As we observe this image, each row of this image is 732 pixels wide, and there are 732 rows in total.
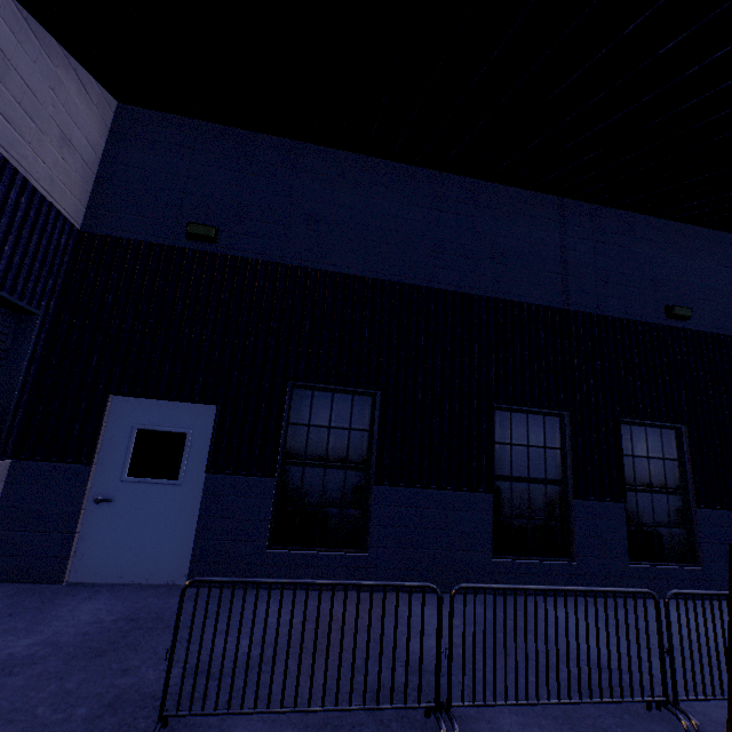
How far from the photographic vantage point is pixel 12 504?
191 inches

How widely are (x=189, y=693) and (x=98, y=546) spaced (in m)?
3.04

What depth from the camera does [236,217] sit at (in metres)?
6.27

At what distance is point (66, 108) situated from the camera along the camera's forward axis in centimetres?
517

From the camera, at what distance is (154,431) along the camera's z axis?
543 cm

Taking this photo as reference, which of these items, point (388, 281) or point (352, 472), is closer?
point (352, 472)

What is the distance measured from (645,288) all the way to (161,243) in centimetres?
922

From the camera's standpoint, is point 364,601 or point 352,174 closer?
point 364,601

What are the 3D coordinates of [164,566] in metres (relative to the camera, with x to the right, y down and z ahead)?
(-2.80, 2.78, 5.07)

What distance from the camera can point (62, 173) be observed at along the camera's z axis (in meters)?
5.24

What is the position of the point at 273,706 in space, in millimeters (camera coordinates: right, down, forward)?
(-720, 2660, 2861)

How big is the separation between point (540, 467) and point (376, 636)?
397cm

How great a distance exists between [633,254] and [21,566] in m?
11.6

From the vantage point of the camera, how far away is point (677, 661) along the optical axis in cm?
410

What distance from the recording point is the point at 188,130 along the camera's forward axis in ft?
21.2

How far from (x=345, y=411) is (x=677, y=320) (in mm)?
7086

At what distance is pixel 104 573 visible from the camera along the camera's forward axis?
493 cm

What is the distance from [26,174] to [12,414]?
308 cm

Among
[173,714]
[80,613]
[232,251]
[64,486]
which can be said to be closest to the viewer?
[173,714]

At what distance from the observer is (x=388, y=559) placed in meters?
5.53

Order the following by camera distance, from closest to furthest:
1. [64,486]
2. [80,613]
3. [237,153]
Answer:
[80,613]
[64,486]
[237,153]

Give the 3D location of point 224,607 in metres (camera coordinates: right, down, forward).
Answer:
(-1.73, 2.96, 4.48)

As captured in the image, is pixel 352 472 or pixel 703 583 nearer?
pixel 352 472
